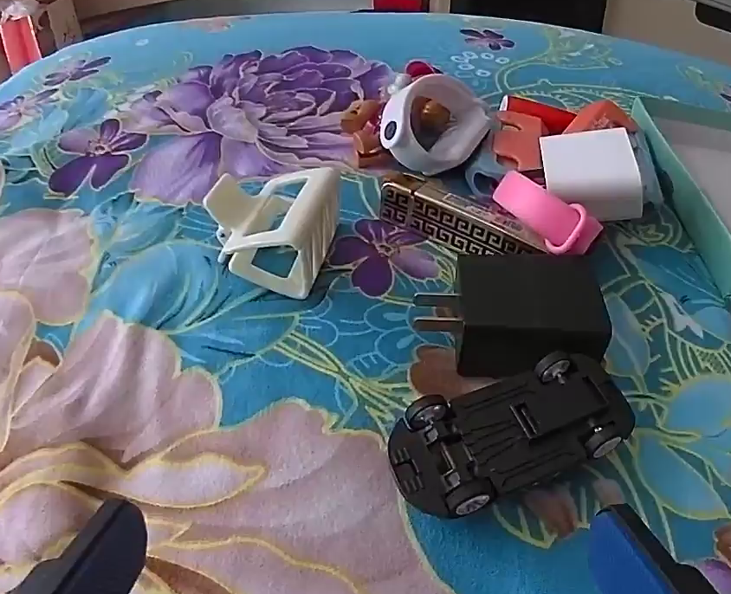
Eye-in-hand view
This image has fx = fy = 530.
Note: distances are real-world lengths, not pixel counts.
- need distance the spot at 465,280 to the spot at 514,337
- From the spot at 465,280 to the spot at 514,337 it is 2.7 cm.
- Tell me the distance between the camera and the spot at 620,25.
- From where the picture was taken, the spot at 620,25 is about 116.1 cm away.
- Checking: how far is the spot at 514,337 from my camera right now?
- Relative to the camera, the spot at 514,337 sits at a depth of 16.8 cm.
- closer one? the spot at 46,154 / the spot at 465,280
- Of the two, the spot at 46,154 and the spot at 465,280, the one nearest the camera is the spot at 465,280.
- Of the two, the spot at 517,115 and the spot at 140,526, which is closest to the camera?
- Of the spot at 517,115 and the spot at 140,526, the camera is closer to the spot at 140,526.
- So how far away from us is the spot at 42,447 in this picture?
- In this image, the depth of the spot at 42,447 is roughly 16.3 cm.
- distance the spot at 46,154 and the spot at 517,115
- The spot at 517,115 lies at a distance from the spot at 46,154 of about 29.2 cm.
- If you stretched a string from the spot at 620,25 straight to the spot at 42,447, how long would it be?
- The estimated distance from the spot at 42,447 to the spot at 620,25 is 149.4 cm.
